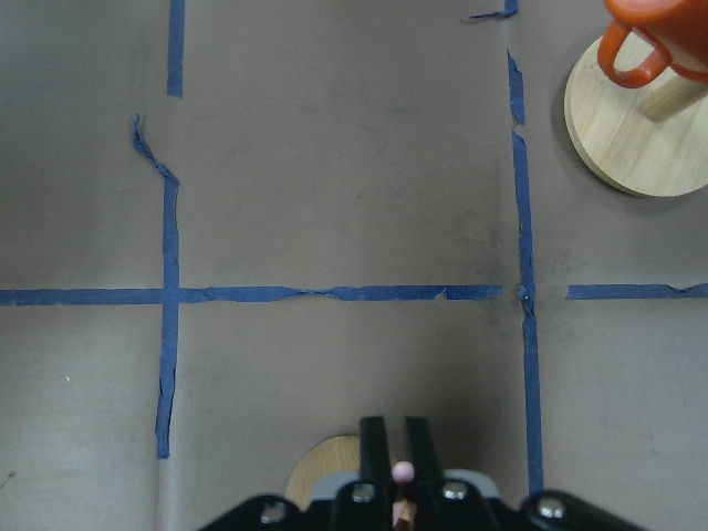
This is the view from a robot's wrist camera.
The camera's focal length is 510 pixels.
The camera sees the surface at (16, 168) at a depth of 33.0 centimeters.
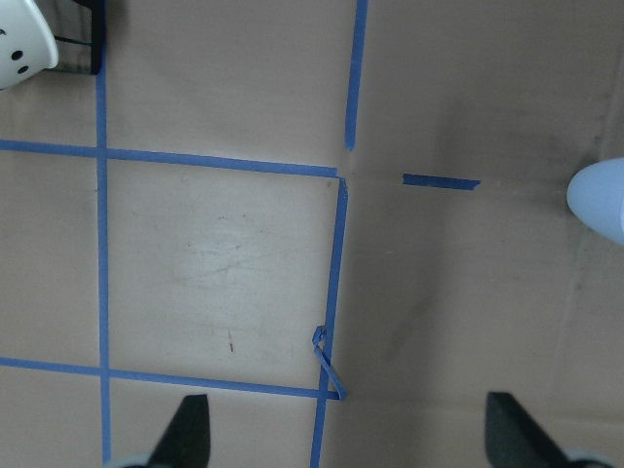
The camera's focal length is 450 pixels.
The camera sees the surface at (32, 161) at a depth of 44.5 centimeters.
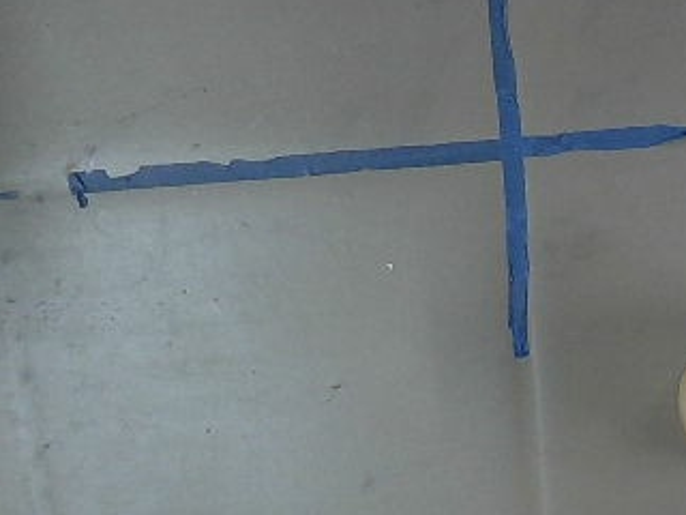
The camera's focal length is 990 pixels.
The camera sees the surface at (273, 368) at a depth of 49.1 centimeters.
